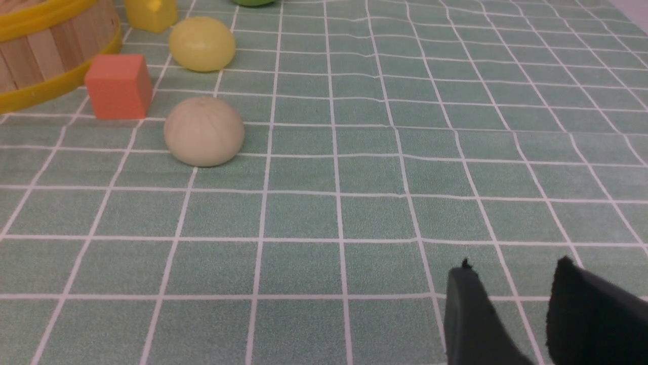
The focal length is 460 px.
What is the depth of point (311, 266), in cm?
26.0
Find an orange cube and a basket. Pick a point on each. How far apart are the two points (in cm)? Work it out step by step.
Orange cube: pixel (118, 79), depth ≈ 32.9 cm
Basket: pixel (57, 32), depth ≈ 34.4 cm
Gap across the image ≈ 6.6 cm
Depth gap = 34.4 - 32.9 = 1.5 cm
Distance = √(gap across the image² + depth gap²) = √(6.6² + 1.5²) = 6.8 cm
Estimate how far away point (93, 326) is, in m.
0.226
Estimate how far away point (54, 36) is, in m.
0.343
